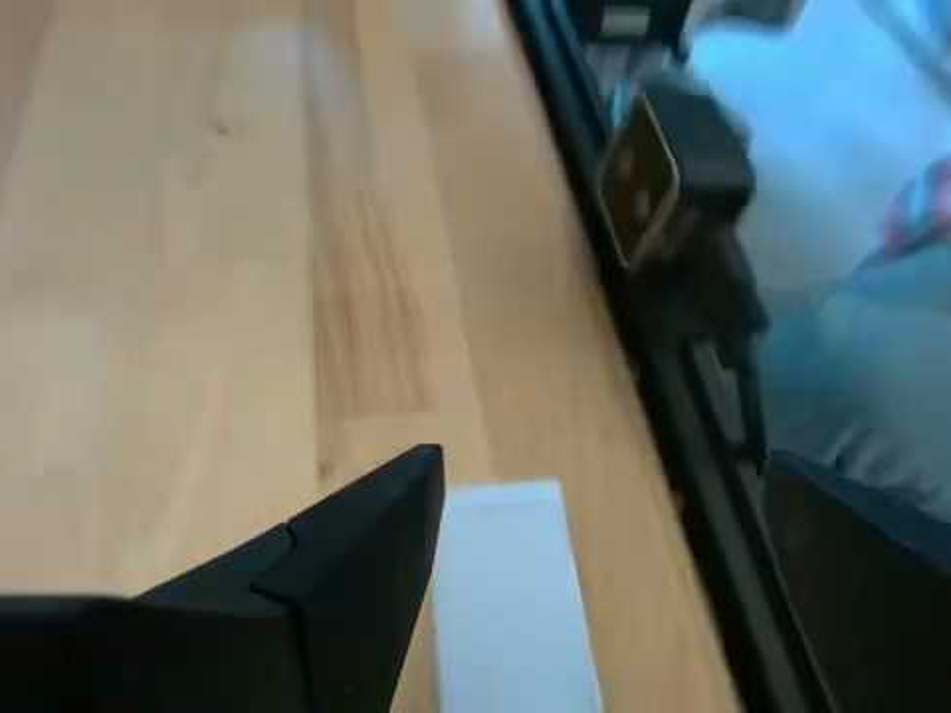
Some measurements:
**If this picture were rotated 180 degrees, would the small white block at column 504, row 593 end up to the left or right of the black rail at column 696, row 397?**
right

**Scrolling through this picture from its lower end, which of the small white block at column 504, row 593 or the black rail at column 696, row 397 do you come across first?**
the small white block

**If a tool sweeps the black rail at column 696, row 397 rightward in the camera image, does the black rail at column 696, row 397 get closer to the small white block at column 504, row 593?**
no

